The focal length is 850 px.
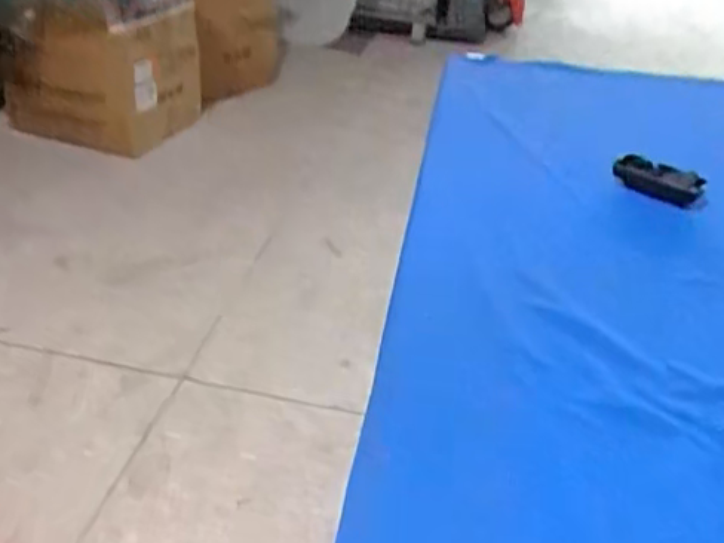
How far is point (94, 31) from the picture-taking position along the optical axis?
2.527 metres

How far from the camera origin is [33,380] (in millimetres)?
1808

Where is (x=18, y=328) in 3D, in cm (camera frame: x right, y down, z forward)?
(-82.2, 13.7, 199.2)

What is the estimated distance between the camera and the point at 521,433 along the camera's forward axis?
804 millimetres

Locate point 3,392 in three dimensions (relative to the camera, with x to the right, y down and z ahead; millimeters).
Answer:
(-762, 257, 1767)

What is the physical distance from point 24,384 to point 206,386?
388 mm

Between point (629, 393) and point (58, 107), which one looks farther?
point (58, 107)

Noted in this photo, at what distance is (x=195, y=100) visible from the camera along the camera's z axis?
8.939 ft

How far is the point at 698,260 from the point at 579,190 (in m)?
0.181

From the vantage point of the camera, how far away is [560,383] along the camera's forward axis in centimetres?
80.2

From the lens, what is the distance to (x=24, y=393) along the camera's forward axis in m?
1.768

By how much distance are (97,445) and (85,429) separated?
5.8 cm

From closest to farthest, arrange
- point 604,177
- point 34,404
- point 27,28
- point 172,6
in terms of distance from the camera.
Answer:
1. point 604,177
2. point 34,404
3. point 172,6
4. point 27,28

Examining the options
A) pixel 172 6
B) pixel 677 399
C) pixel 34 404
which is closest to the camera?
pixel 677 399

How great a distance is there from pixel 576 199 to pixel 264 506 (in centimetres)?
85.2

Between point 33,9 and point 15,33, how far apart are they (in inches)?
4.83

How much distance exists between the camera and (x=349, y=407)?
1.877 meters

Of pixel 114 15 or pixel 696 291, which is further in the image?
pixel 114 15

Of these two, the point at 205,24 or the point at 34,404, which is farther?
the point at 205,24

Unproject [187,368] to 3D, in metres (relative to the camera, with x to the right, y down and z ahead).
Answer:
(-0.398, 0.222, 1.920)

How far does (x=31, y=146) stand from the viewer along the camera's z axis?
8.592 ft

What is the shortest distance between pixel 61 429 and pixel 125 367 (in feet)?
0.729

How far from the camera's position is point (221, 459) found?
1696mm
